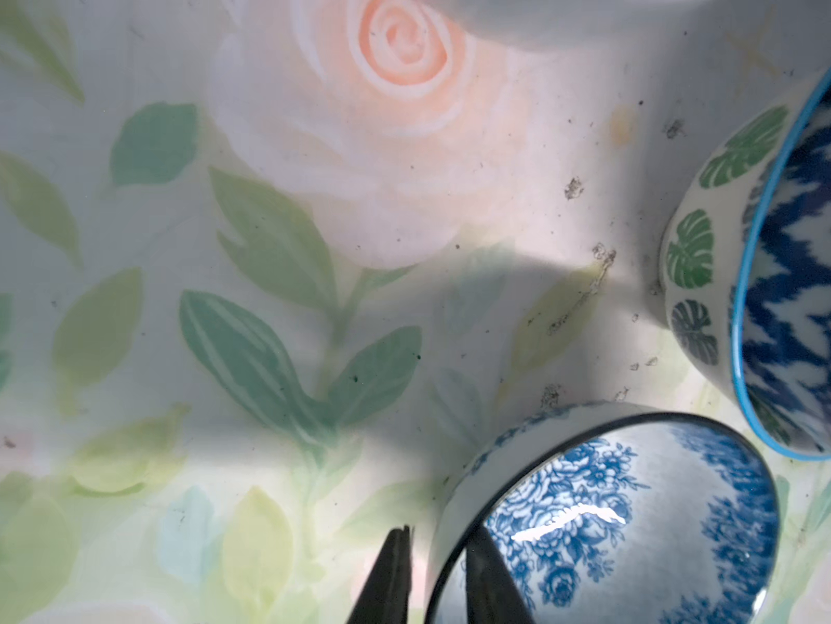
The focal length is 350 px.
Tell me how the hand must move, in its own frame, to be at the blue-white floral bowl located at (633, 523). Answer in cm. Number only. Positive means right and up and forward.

(+7.5, -3.3, +2.6)

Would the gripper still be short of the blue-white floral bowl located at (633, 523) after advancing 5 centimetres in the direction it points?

No.

